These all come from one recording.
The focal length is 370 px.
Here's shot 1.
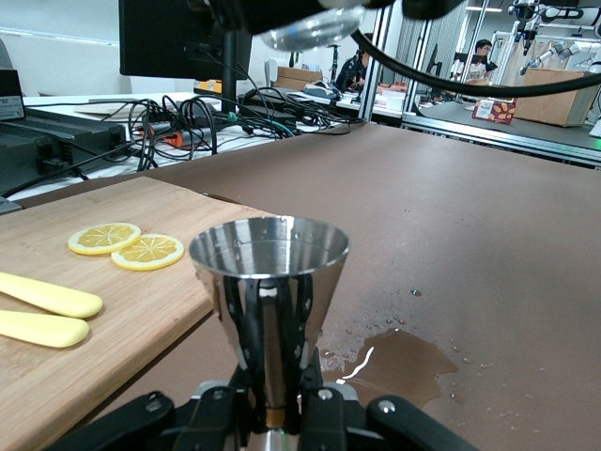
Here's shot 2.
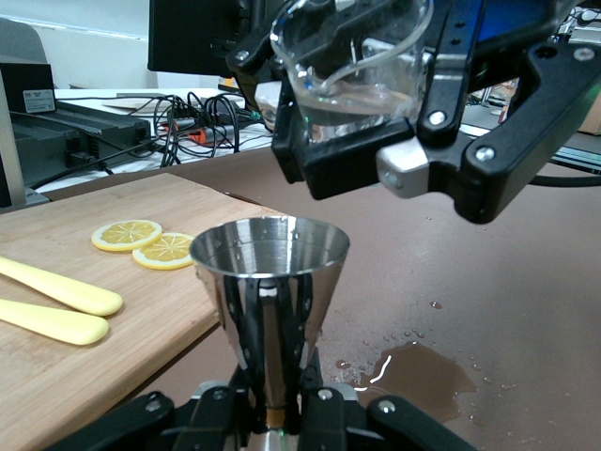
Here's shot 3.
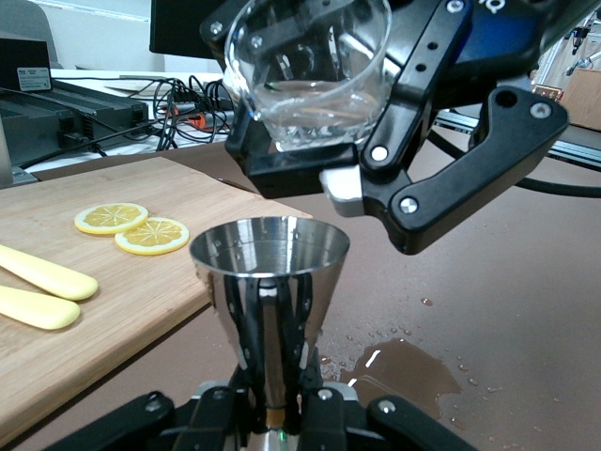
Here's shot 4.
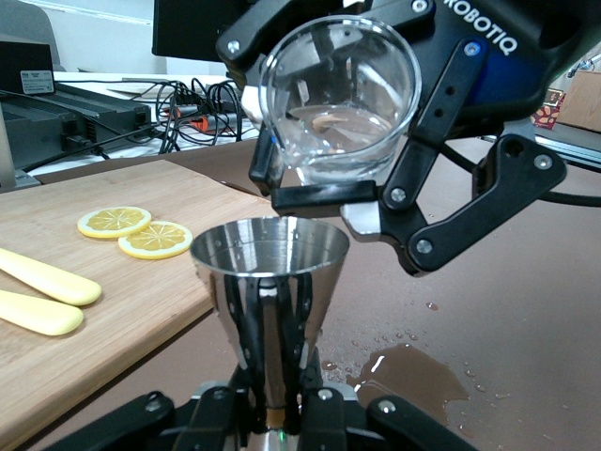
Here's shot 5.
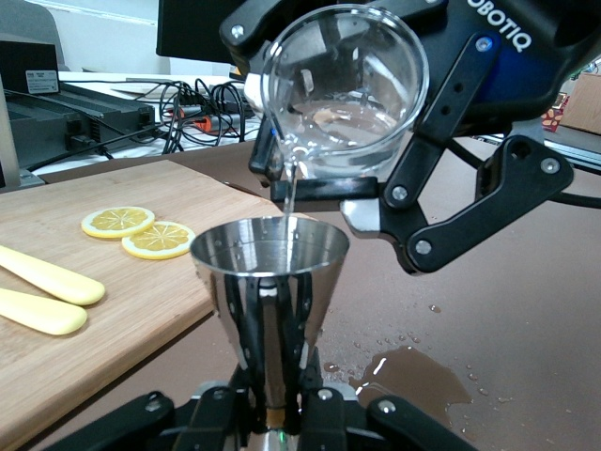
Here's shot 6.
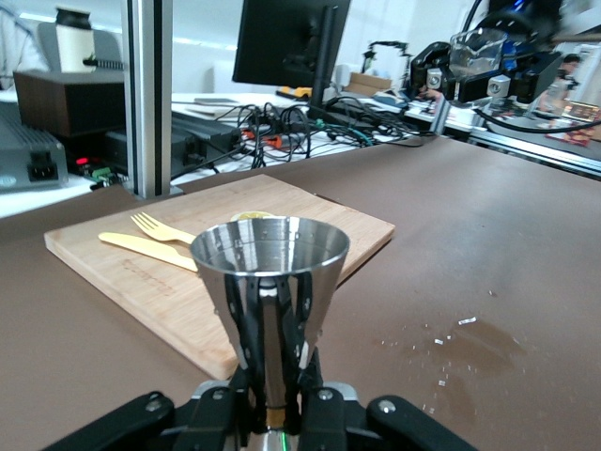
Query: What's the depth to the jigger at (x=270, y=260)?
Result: about 12.2 centimeters
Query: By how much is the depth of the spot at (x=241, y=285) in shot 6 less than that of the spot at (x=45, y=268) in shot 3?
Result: 15.2 centimeters
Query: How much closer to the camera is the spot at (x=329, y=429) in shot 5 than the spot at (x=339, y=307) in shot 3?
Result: 21.1 centimeters
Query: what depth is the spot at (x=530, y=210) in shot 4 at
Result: about 63.6 centimeters
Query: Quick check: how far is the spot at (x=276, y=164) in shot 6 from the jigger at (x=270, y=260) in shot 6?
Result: about 63.1 centimeters
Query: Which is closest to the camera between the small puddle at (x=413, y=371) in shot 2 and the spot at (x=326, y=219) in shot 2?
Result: the small puddle at (x=413, y=371) in shot 2
